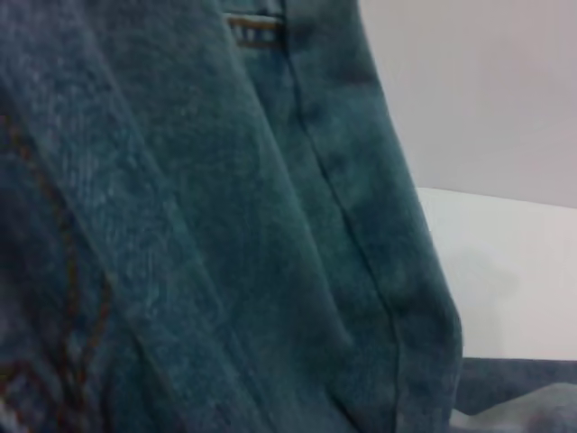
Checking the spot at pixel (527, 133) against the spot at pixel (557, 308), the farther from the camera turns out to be the spot at pixel (527, 133).
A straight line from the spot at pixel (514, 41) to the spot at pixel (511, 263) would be 0.14 m long.
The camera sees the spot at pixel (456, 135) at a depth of 0.40 m.
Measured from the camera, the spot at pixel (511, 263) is 0.34 m away.
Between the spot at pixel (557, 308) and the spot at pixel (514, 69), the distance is 0.15 m.
